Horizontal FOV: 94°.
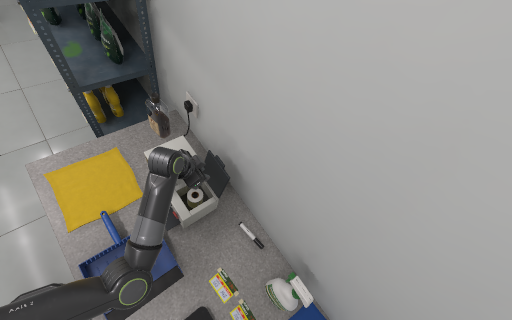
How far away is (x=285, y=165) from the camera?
66.6cm

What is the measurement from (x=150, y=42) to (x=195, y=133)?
0.416m

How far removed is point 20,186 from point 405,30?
232.6 cm

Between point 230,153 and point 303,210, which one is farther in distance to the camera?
point 230,153

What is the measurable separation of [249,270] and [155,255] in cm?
44.4

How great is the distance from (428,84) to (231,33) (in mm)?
452

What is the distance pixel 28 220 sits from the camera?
1.596 meters

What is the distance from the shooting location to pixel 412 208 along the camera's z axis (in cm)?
41.8

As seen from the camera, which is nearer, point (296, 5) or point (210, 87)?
point (296, 5)

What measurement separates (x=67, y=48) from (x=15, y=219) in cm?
128.2

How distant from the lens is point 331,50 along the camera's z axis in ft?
1.329

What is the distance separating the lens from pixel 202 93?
2.885 feet

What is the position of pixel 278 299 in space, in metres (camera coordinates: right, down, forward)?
(0.073, 0.454, 0.784)

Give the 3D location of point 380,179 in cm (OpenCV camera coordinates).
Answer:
(22.9, 3.6, 44.3)

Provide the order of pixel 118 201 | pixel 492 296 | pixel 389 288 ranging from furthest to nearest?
pixel 118 201 > pixel 389 288 > pixel 492 296

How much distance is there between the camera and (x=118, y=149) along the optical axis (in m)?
1.024

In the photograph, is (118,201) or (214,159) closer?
(214,159)

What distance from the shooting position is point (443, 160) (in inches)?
13.59

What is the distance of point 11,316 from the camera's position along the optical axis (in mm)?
413

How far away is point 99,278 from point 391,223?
633mm

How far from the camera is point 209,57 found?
2.385 feet

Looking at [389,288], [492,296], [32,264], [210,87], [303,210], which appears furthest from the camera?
[32,264]

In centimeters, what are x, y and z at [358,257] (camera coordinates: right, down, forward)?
(25.3, 24.1, 59.5)
